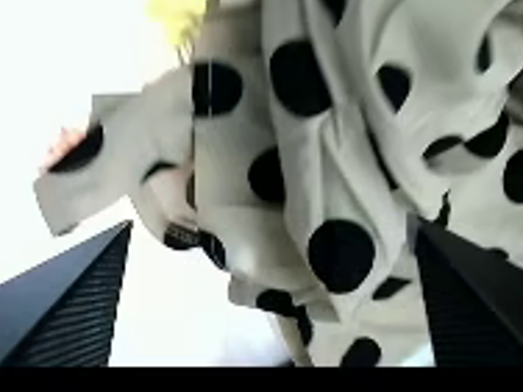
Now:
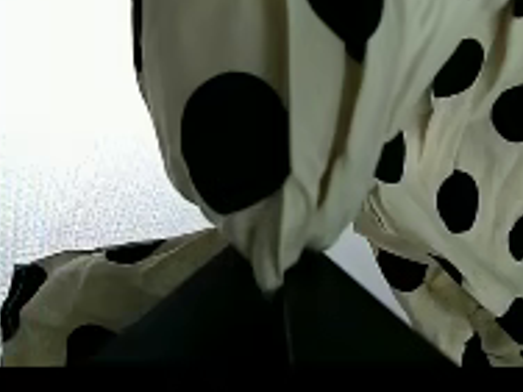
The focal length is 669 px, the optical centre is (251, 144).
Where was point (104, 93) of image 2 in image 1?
out of view
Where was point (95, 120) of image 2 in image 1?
out of view
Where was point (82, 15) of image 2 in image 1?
out of view
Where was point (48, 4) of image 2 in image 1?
out of view
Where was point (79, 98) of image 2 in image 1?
out of view
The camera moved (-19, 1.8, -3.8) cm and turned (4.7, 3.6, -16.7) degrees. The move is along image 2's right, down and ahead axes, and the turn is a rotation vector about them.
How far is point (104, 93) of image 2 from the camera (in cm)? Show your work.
Same point in image 1: out of view, so can't triangulate
Estimated depth: about 27.9 cm
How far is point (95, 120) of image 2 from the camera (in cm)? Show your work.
Same point in image 1: out of view, so can't triangulate
Estimated depth: about 28.1 cm
